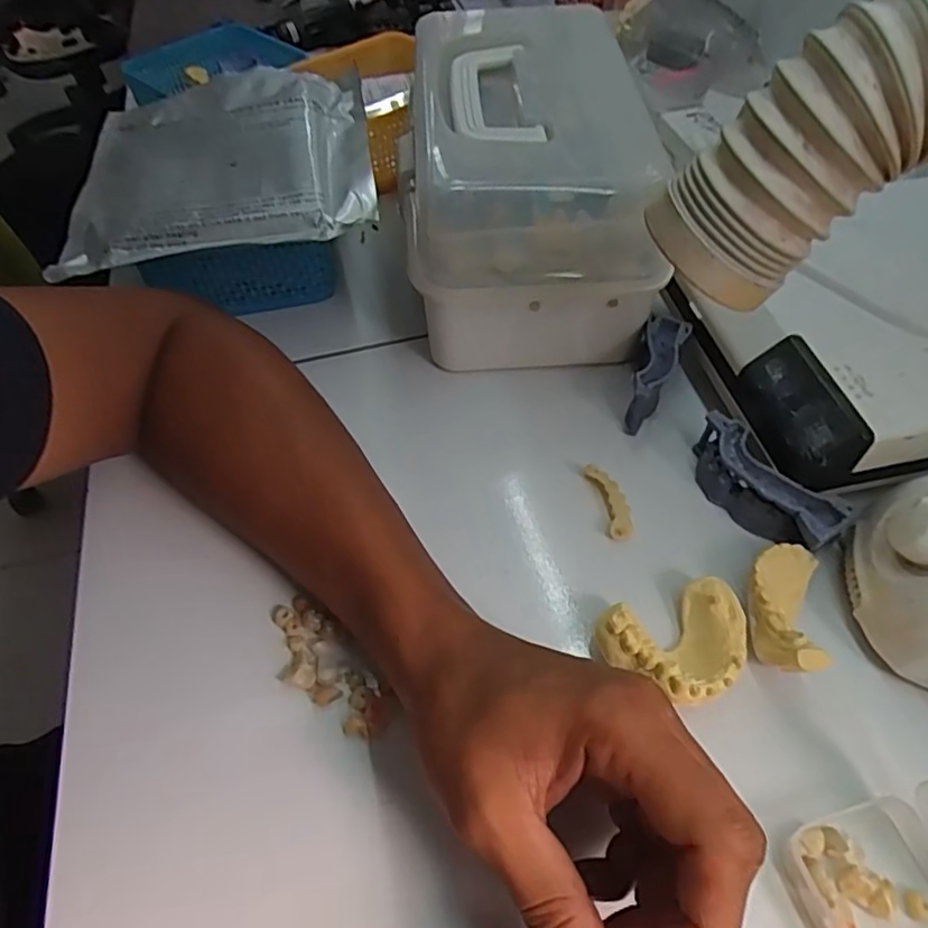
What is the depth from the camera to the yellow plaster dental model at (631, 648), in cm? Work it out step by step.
Edges: (592, 640), (747, 640)
Actual size parallel to the image plane ~ 7.3 cm
Size in the image = 747 - 592 = 155 px
Focal length ~ 640 px
Distance from the camera = focal length * actual size / size in the image = 640 * 7.3 / 155 = 30.1 cm
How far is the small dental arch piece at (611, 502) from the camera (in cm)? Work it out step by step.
Edges: (593, 464), (625, 540)
Actual size parallel to the image plane ~ 4.6 cm
Size in the image = sqrt((625 - 593)**2 + (540 - 464)**2) = 82 px
Distance from the camera = focal length * actual size / size in the image = 640 * 4.6 / 82 = 35.9 cm
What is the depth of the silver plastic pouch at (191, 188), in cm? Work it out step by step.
Edges: (44, 269), (377, 218)
Actual size parallel to the image plane ~ 23.3 cm
Size in the image = sqrt((377 - 44)**2 + (269 - 218)**2) = 337 px
Distance from the camera = focal length * actual size / size in the image = 640 * 23.3 / 337 = 44.2 cm
